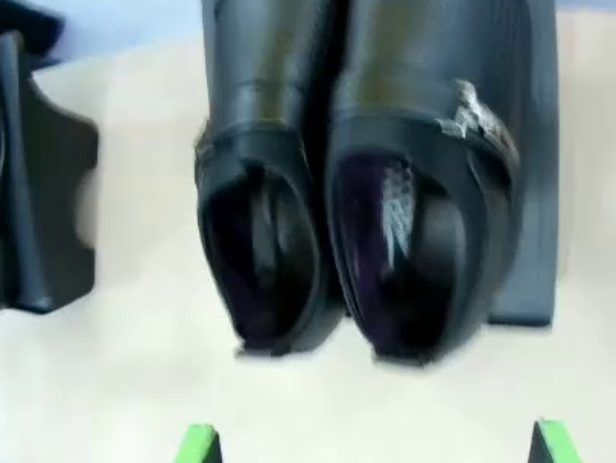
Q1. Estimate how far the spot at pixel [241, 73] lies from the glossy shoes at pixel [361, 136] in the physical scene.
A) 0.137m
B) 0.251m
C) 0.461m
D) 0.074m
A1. D

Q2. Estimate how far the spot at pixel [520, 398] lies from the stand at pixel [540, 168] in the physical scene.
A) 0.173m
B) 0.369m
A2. A

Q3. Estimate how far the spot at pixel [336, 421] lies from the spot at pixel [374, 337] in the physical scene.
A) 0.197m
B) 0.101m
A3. A

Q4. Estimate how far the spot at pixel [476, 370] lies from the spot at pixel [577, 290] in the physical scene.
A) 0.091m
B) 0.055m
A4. A

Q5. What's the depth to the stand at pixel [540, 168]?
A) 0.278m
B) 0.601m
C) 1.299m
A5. A

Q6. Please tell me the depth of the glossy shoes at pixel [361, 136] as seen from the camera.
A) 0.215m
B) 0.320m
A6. A

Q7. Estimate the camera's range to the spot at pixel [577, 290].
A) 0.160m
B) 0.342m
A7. B

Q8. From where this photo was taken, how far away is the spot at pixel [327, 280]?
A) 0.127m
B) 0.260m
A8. B

